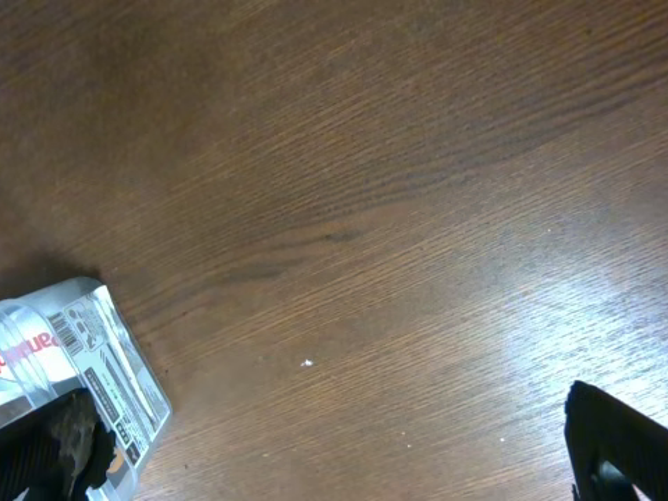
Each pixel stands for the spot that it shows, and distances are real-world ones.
Input: distance from the point at x=469, y=408 to the point at x=530, y=411? A rough figure will do. Say it as you would aloud.
Output: four centimetres
Input: depth of the point at x=71, y=260
A rough figure will do. Say it as you would aloud.
Output: twenty-seven centimetres
Input: What distance separates the point at x=3, y=187 from the camera? A rough figure will do. Say it as you would aloud.
Output: twenty-seven centimetres
Input: Report the depth value at the point at x=629, y=376. A rough figure will do. Say it as you would aloud.
Output: twenty-eight centimetres
Input: How long would a straight line from the point at x=71, y=260 to the point at x=629, y=376 be? A rough figure will do. Say it as you would aloud.
Output: thirty-five centimetres
